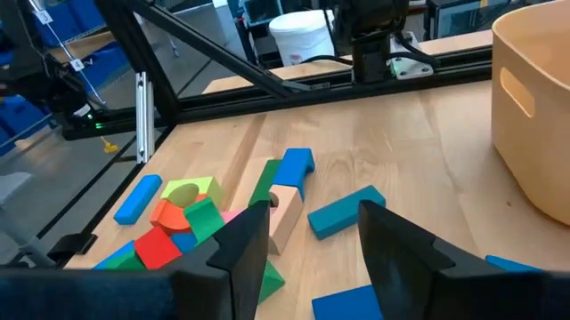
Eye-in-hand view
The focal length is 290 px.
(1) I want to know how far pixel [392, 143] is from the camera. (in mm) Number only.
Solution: 347
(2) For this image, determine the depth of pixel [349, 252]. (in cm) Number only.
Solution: 25.1
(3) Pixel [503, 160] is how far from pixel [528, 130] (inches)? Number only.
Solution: 3.3
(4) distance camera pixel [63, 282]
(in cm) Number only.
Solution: 3.6
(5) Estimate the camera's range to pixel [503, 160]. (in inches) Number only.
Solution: 11.2
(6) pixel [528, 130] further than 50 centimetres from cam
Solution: no
